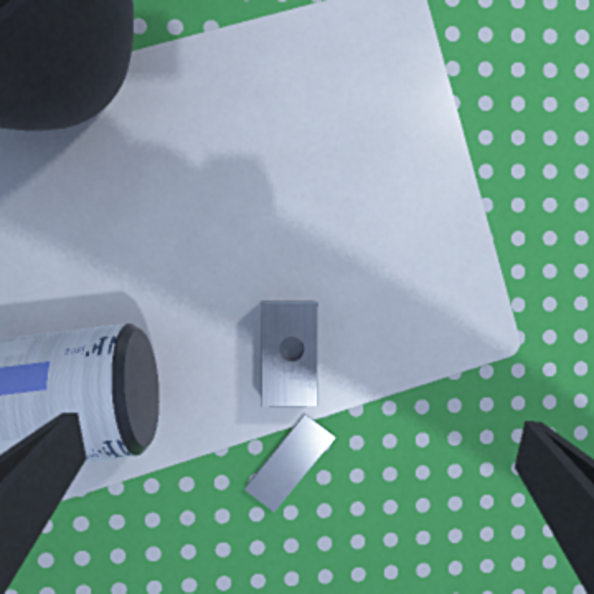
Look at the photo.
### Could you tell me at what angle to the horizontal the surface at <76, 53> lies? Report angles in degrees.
86

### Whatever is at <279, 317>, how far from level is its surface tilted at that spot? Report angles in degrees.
0

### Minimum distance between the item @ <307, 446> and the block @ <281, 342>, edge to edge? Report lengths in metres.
0.01

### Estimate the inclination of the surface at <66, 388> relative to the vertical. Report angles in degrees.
73

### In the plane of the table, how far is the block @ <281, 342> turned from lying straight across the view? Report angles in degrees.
90

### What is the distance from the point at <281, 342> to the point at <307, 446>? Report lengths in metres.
0.07

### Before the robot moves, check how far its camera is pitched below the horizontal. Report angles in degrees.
85

